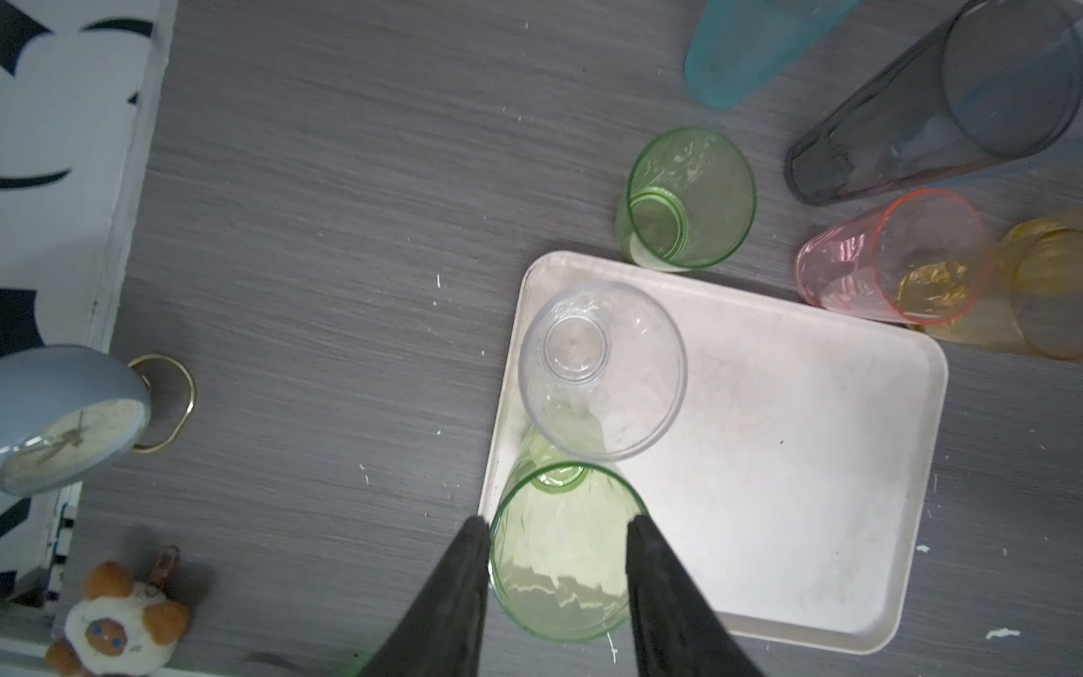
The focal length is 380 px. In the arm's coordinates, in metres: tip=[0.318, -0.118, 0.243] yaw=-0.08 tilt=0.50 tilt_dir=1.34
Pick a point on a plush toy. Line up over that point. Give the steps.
Plush toy: at (126, 626)
Going straight down, the gripper lands at: (530, 397)
Offset right in the image ≈ -0.294 m
Offset up in the image ≈ -0.146 m
Image right, in the arm's axes = (cos(yaw), sin(yaw)) = (cos(-0.08), sin(-0.08)) = (0.997, -0.080)
Image up, in the arm's axes = (-sin(yaw), cos(yaw)) = (0.080, 0.997)
Move = offset right × image right + offset up × image up = -0.294 × (0.997, -0.080) + (-0.146) × (0.080, 0.997) = (-0.305, -0.122) m
Goal = tip + move = (0.318, -0.118) + (-0.305, -0.122) = (0.013, -0.240) m
Length of the move = √((-0.305)² + (-0.122)²) = 0.328 m
Lined up already (within 0.02 m)? 0.328 ≥ 0.02, so no
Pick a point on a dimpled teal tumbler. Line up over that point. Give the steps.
Dimpled teal tumbler: at (753, 36)
Going straight down, the gripper lands at: (530, 397)
Offset right in the image ≈ 0.140 m
Offset up in the image ≈ 0.224 m
Image right, in the arm's axes = (cos(yaw), sin(yaw)) = (cos(-0.08), sin(-0.08)) = (0.997, -0.080)
Image up, in the arm's axes = (-sin(yaw), cos(yaw)) = (0.080, 0.997)
Move = offset right × image right + offset up × image up = 0.140 × (0.997, -0.080) + 0.224 × (0.080, 0.997) = (0.158, 0.212) m
Goal = tip + move = (0.318, -0.118) + (0.158, 0.212) = (0.476, 0.094) m
Length of the move = √(0.158² + 0.212²) = 0.264 m
Lined up already (within 0.02 m)? 0.264 ≥ 0.02, so no
